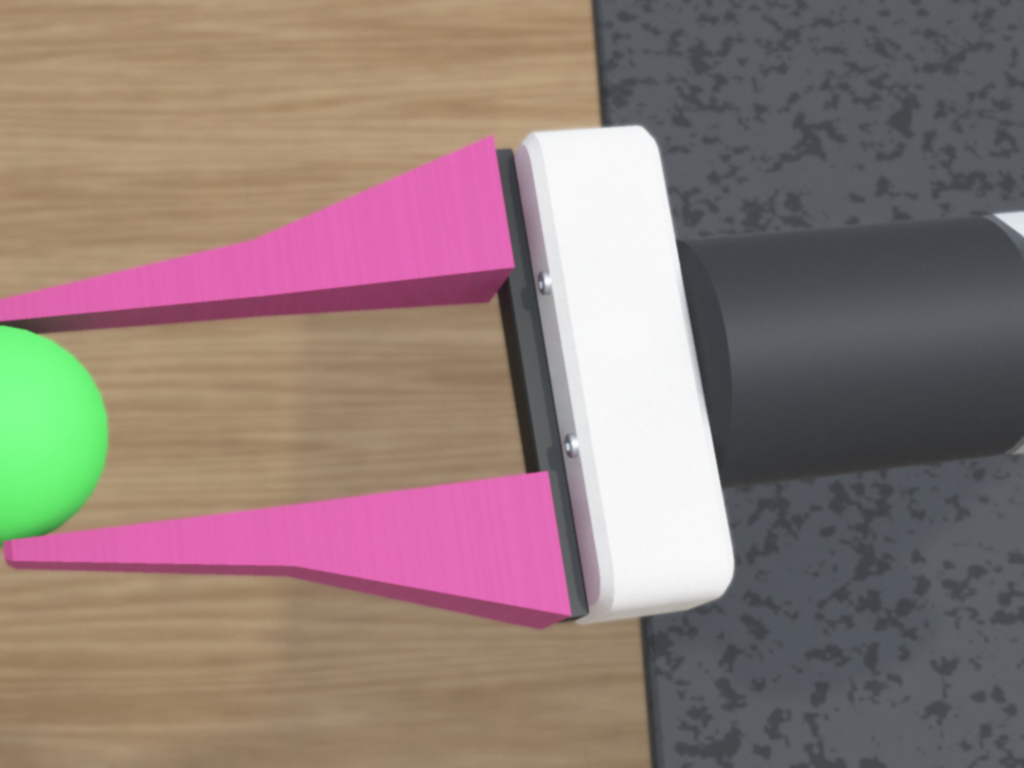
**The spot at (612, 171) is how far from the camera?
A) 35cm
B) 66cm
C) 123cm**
A

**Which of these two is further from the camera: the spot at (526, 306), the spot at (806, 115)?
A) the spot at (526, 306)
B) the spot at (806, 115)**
B

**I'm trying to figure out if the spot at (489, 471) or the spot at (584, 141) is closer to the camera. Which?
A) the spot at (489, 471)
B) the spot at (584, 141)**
B

